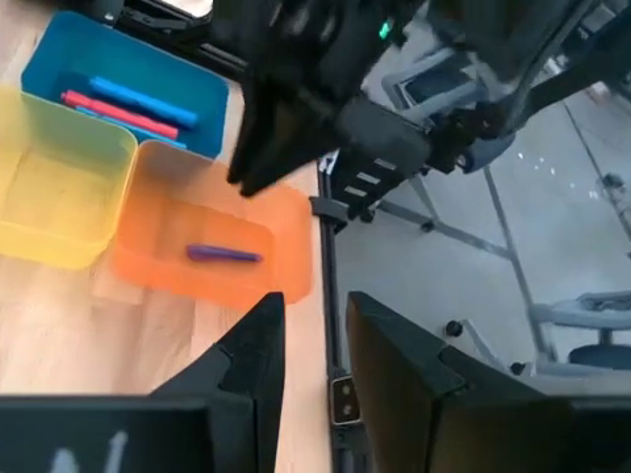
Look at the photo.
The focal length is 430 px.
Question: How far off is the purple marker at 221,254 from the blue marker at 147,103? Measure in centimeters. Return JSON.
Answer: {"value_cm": 19.2}

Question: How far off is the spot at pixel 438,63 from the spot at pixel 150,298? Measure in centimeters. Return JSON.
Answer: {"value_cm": 154.5}

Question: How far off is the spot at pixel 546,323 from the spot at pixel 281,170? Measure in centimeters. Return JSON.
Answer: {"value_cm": 240.5}

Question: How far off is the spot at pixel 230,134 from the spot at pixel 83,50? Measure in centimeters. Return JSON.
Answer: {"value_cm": 19.0}

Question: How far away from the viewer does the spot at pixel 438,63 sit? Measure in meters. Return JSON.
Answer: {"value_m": 1.620}

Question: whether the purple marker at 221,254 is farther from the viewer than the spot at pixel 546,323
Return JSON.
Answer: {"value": false}

